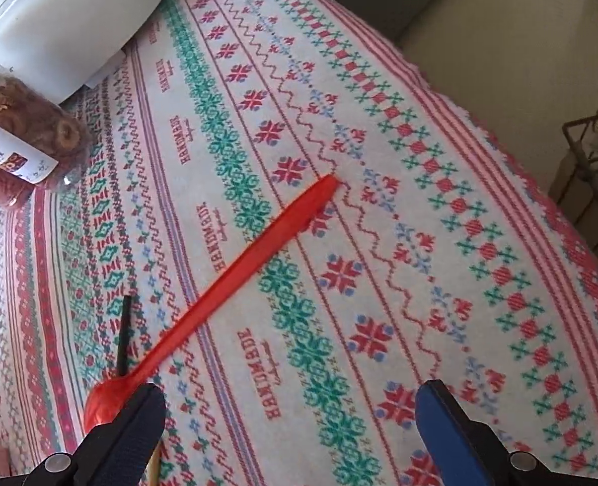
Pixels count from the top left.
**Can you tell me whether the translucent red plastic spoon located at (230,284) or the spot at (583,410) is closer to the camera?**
spot at (583,410)

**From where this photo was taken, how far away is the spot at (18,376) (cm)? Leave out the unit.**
20.0

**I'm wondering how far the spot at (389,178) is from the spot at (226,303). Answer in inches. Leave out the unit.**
3.6

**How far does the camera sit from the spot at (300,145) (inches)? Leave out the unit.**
7.1

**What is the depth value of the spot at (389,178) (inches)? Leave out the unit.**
6.2

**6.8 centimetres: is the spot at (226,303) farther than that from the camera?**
Yep.

